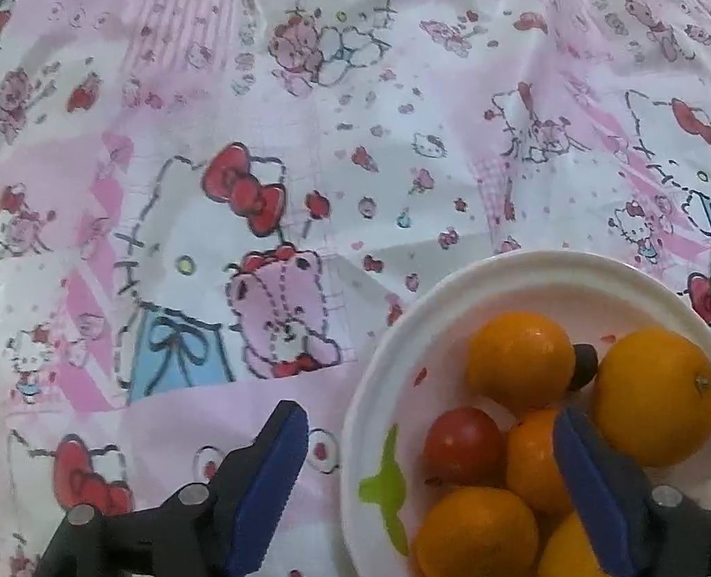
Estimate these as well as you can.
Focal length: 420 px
(1) what is distance of the point at (420, 303) to the camera
Report lengths in mm. Roughly is fine. Format: JSON
Solution: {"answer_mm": 166}
(2) Compare the depth of the point at (628, 151) and the point at (357, 323); which is closer to the camera? Format: JSON
Solution: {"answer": "point at (357, 323)"}
(3) Distance of the point at (357, 323) relative to the point at (420, 303)? Report lengths in mm. Roughly is fine. Format: JSON
Solution: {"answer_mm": 28}
(4) Tell me which of the point at (241, 444) and the point at (307, 26) is more distant from the lens. Format: JSON
Solution: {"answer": "point at (307, 26)"}
(5) How far into the scene is the point at (305, 20), counting from the camera? Report lengths in mm. Roughly is fine. Format: JSON
Solution: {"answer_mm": 266}
(6) From the point at (307, 26), how far is the point at (241, 444)? Report lengths in mm. Roughly is fine. Format: JSON
Solution: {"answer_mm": 273}
